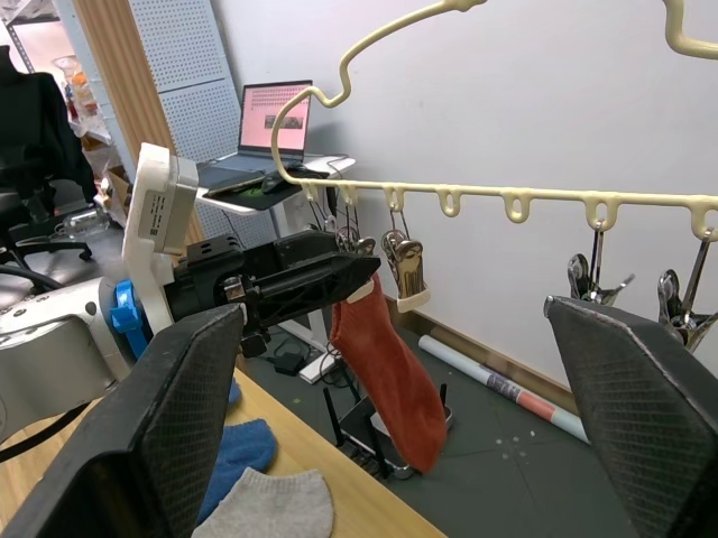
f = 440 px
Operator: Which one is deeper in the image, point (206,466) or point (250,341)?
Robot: point (250,341)
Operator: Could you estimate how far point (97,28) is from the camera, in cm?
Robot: approx. 40.0cm
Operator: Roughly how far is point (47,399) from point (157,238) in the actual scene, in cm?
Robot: approx. 10.0cm
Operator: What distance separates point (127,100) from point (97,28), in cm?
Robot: approx. 6.5cm
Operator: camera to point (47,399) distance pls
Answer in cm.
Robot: approx. 21.2cm
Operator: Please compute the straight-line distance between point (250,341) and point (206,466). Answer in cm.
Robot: approx. 15.5cm
